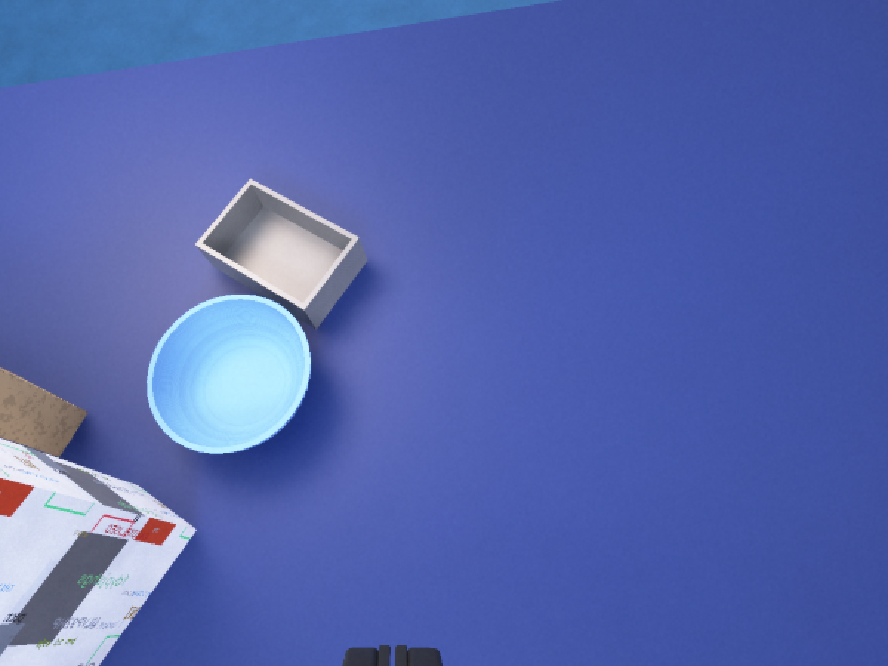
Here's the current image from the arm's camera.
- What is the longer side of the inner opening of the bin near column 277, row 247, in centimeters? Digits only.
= 7.4
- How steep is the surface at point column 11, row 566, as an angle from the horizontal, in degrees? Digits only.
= 90
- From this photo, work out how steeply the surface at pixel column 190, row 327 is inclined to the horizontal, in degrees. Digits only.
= 68
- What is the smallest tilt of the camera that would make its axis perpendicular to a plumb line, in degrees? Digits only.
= 67
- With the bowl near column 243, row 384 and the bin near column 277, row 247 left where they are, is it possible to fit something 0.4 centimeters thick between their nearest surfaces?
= yes
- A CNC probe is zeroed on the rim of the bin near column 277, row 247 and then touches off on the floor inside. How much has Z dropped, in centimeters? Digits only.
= 2.3
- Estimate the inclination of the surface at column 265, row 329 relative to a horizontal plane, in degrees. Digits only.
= 48
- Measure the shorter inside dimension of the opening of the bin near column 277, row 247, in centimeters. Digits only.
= 4.6
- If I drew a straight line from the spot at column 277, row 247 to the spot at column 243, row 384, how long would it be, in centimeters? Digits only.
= 8.7
